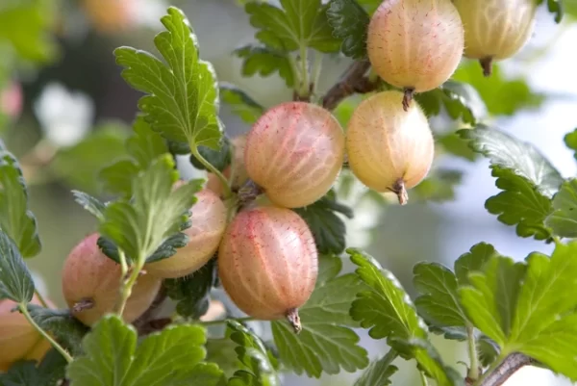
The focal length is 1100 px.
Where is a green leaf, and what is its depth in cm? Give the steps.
Position in the image: (175, 85)
Opposite edges: (162, 18), (199, 144)
Apparent size = sqrt((199 - 162)^2 + (144 - 18)^2) = 131 px
True size ≈ 2.5 cm
Distance = focal length * true size / apparent size = 1100 * 2.5 / 131 = 21.0 cm
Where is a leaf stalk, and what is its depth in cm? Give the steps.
Position in the image: (44, 333)
Opposite edges: (18, 304), (71, 361)
Apparent size = sqrt((71 - 18)^2 + (361 - 304)^2) = 78 px
True size ≈ 1.5 cm
Distance = focal length * true size / apparent size = 1100 * 1.5 / 78 = 21.2 cm
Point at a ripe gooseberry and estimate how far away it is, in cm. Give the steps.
Position in the image: (268, 263)
Opposite edges: (259, 207), (277, 319)
Apparent size = sqrt((277 - 259)^2 + (319 - 207)^2) = 113 px
True size ≈ 2.1 cm
Distance = focal length * true size / apparent size = 1100 * 2.1 / 113 = 20.4 cm
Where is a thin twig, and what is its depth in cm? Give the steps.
Position in the image: (349, 84)
Opposite edges: (323, 106), (369, 67)
Apparent size = sqrt((369 - 323)^2 + (106 - 67)^2) = 60 px
True size ≈ 1.3 cm
Distance = focal length * true size / apparent size = 1100 * 1.3 / 60 = 23.8 cm
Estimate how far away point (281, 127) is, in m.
0.212
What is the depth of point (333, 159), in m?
0.213
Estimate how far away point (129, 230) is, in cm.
18.7
